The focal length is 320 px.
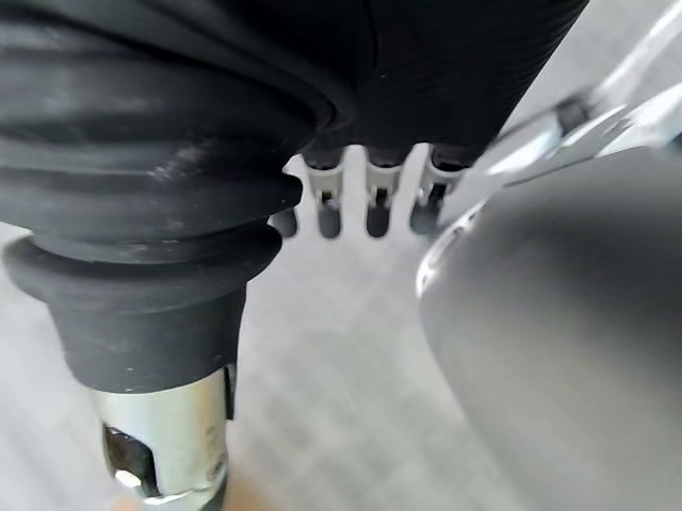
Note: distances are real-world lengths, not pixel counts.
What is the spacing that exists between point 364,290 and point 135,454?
21.17 inches

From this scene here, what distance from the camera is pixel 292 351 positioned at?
655 millimetres

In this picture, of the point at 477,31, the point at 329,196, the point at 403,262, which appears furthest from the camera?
the point at 403,262

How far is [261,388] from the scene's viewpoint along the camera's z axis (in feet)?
2.242

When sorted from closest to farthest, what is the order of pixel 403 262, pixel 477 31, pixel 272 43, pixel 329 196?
pixel 272 43, pixel 477 31, pixel 329 196, pixel 403 262

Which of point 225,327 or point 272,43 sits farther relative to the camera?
point 225,327

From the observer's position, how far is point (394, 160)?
123 millimetres

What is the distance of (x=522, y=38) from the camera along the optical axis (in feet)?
0.247

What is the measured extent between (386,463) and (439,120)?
27.02 inches

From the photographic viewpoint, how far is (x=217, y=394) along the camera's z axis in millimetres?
81

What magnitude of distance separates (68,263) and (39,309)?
1061 mm

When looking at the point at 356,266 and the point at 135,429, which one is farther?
the point at 356,266

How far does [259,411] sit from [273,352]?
0.456 ft

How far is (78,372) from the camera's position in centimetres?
7.0

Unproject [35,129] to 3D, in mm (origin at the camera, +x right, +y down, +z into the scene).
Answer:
(-40, -19, 43)

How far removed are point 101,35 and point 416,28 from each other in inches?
2.21

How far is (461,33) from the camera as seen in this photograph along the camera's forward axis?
0.233ft

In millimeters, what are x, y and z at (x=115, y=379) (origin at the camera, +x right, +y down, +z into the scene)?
(-46, 24, 68)

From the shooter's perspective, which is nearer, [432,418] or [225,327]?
[225,327]

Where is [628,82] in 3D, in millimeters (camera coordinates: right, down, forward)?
(416, -265, 453)

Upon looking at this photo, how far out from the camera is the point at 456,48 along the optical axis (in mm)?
74

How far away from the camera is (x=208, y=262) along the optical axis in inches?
2.42
